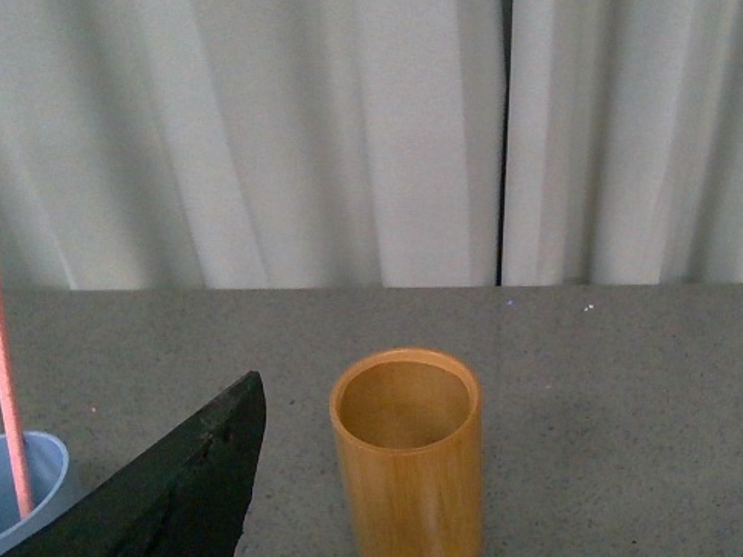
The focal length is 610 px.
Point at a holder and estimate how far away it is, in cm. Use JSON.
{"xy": [408, 470], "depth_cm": 30.0}
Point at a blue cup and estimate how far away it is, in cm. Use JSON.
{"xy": [9, 493], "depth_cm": 35.8}
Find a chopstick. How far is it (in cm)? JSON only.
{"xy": [0, 368], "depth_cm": 32.8}
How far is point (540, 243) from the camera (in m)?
0.636
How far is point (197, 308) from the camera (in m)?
0.629
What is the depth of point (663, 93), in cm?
55.9
